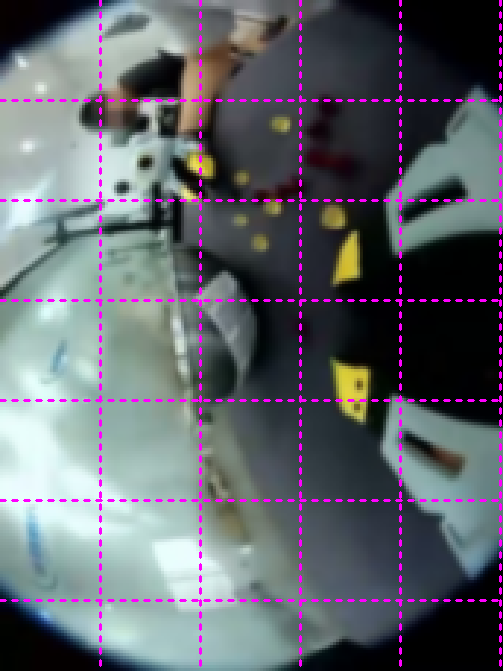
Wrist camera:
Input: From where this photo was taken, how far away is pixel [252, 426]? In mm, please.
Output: 334 mm
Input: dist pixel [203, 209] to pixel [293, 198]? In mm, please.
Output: 336 mm
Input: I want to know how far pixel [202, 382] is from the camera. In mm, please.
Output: 181 mm
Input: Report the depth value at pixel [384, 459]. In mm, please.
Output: 103 mm
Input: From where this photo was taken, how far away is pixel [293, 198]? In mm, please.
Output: 157 mm
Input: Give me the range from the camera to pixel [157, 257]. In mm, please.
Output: 1933 mm
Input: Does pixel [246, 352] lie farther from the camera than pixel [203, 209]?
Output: nope
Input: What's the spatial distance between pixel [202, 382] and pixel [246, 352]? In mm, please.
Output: 52 mm
